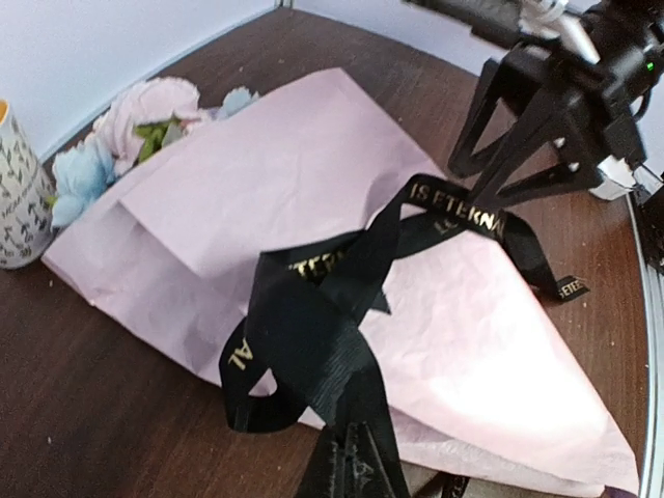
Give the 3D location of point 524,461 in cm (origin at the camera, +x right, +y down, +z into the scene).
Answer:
(10.1, 11.1, 15.2)

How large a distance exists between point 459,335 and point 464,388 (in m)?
0.03

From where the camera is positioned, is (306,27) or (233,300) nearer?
(233,300)

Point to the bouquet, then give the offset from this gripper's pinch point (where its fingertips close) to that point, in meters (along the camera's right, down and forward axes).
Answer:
[311,177], offset (-0.019, -0.104, 0.123)

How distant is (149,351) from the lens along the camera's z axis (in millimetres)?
211

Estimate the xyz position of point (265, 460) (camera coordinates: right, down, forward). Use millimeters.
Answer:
(-47, 126, 191)

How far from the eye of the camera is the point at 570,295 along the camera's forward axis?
0.30 m

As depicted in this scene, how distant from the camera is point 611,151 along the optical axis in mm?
133

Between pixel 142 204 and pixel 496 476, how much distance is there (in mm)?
276

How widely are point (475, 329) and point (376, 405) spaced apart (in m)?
0.12

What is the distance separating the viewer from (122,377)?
197mm

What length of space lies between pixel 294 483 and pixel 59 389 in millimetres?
176

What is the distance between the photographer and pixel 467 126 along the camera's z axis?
7.77 inches

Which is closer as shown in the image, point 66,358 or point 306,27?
point 66,358

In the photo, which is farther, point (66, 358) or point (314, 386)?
point (66, 358)

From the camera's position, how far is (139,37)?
0.35 metres

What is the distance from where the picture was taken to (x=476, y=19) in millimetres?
118

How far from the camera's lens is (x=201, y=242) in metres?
0.18
